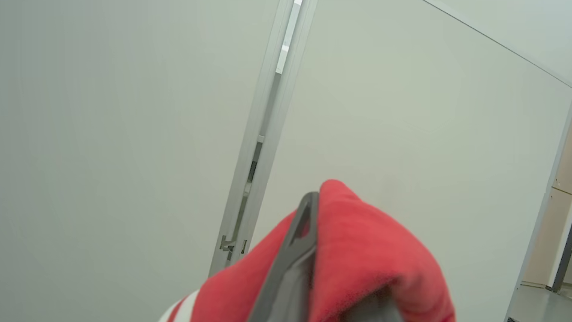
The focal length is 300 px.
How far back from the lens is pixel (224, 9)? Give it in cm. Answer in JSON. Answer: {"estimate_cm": 69.2}
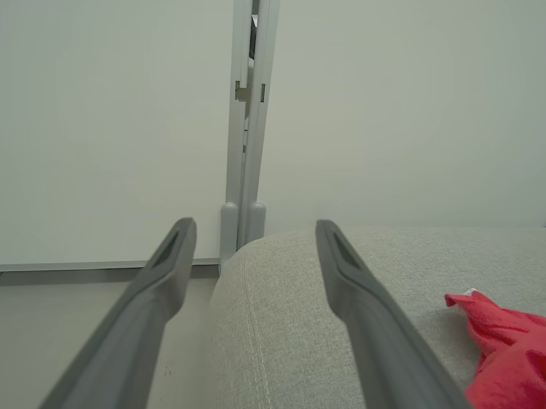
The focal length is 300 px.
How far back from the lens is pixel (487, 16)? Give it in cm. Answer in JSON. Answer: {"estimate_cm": 63.9}
